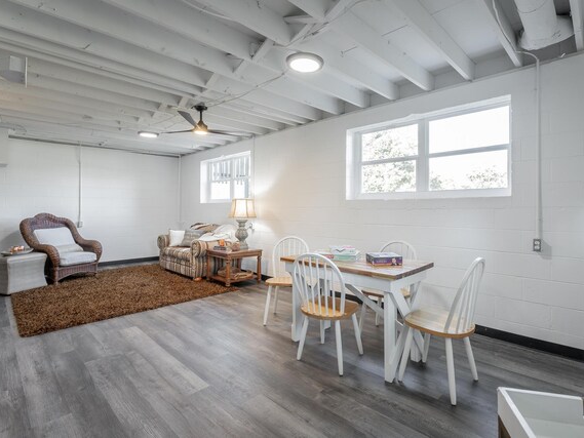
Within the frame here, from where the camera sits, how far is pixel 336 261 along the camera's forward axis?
8.60 feet

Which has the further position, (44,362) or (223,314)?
(223,314)

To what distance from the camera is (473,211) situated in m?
2.88

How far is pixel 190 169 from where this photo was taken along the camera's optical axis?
23.2ft

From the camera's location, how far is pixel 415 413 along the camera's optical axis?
5.80ft

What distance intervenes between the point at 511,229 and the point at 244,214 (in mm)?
3557

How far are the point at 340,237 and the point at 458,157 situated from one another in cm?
164

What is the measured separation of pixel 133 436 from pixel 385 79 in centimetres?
359

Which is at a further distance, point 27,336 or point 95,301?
point 95,301

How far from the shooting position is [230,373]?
2.24 meters

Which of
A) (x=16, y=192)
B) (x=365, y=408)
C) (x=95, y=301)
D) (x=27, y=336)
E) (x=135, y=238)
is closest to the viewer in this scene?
(x=365, y=408)

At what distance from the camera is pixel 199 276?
500cm

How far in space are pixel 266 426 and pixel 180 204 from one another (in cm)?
640

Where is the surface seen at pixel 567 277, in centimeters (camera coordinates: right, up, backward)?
(220, -47, -242)

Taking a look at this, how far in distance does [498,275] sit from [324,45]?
2526mm

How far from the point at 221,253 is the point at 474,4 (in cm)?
401

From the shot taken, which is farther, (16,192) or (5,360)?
(16,192)

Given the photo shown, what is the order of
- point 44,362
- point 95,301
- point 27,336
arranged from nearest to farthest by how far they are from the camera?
point 44,362 < point 27,336 < point 95,301

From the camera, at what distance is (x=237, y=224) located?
5.55 m

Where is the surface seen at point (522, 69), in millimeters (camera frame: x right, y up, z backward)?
(1977, 1283, -2606)

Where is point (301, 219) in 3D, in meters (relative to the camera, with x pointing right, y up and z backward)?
(0.14, 0.00, -4.53)

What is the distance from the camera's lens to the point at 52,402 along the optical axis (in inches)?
76.6

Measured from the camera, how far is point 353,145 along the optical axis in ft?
13.1
